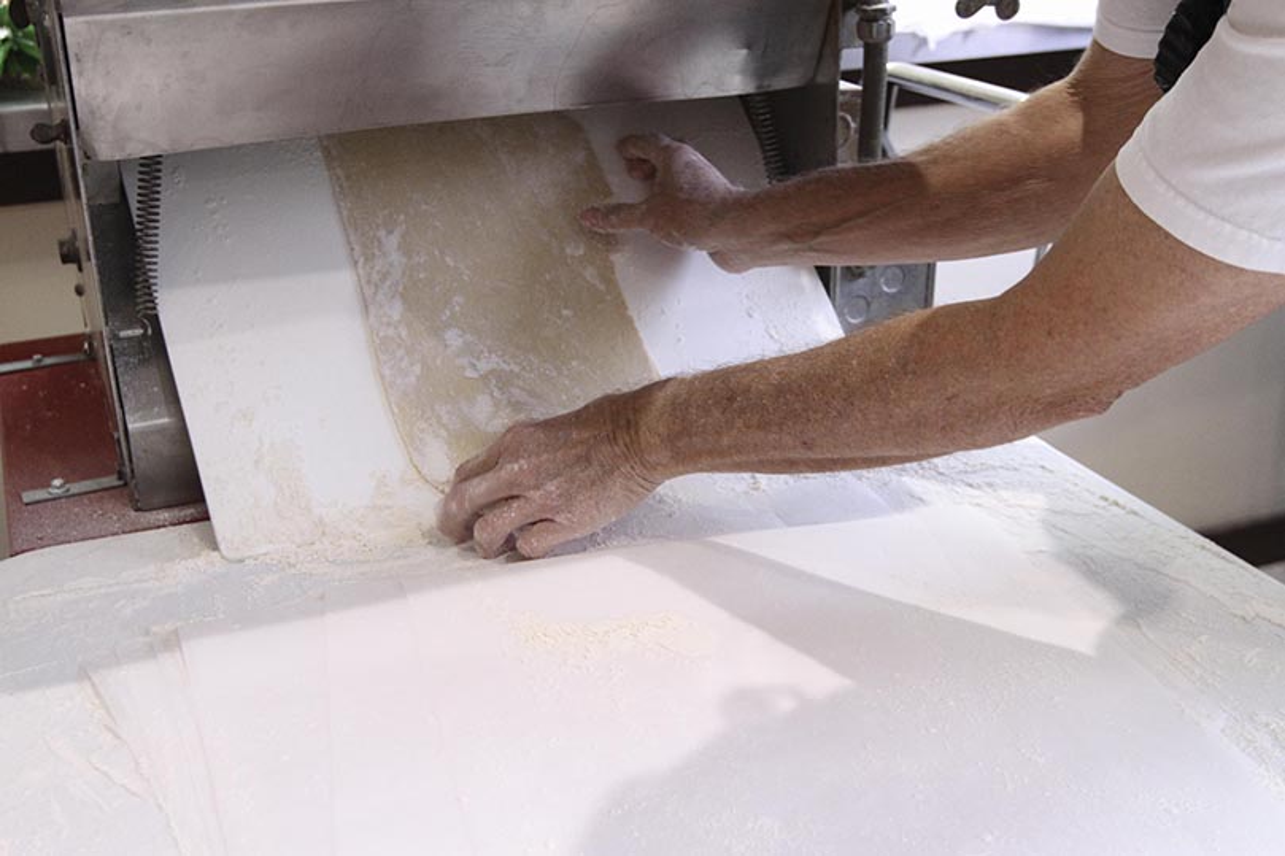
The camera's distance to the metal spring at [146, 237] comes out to 1.72 m.
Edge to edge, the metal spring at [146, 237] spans 0.02 m.
